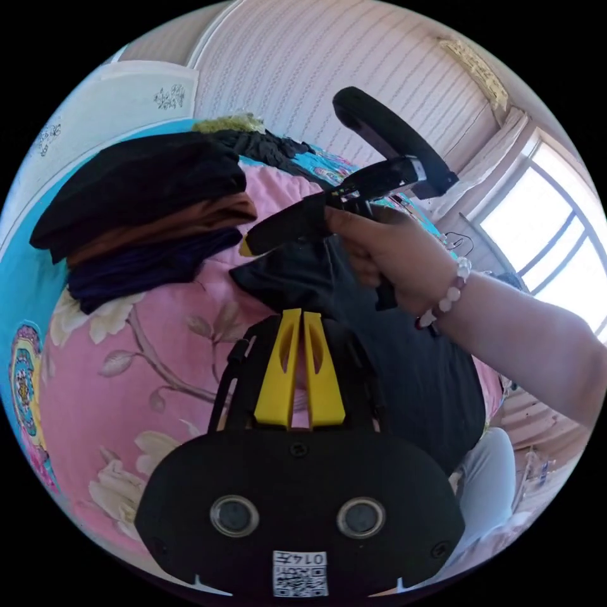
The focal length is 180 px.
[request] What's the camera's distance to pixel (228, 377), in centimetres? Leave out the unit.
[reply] 7
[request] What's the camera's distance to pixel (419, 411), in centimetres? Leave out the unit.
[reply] 22
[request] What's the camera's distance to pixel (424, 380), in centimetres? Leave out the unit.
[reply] 26
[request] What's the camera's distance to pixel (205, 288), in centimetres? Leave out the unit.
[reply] 19
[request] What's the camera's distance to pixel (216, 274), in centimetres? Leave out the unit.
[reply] 21
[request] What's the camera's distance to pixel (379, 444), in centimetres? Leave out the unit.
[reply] 5
